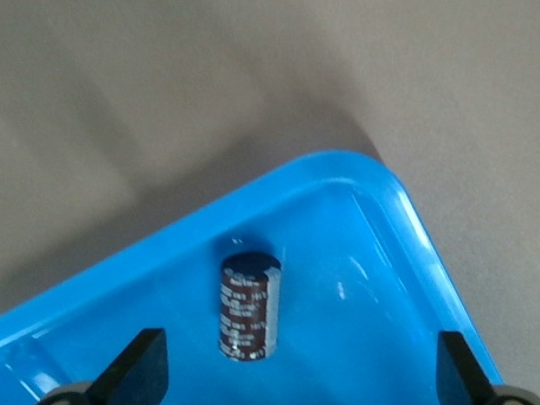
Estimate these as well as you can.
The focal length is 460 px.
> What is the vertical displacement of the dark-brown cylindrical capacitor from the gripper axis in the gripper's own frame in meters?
up 0.016 meters
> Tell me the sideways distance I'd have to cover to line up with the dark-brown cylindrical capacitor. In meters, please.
left 0.026 meters
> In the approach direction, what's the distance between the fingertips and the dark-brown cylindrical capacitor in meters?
roughly 0.051 meters
